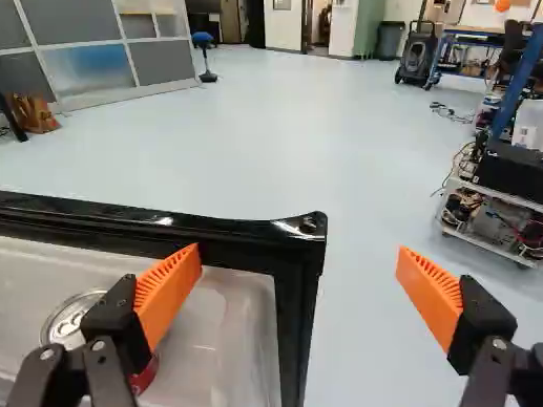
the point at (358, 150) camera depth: 208.3 centimeters.
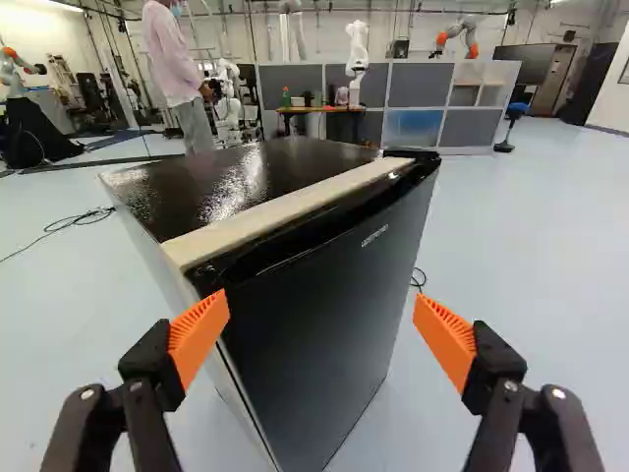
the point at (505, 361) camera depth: 11.2 centimeters.
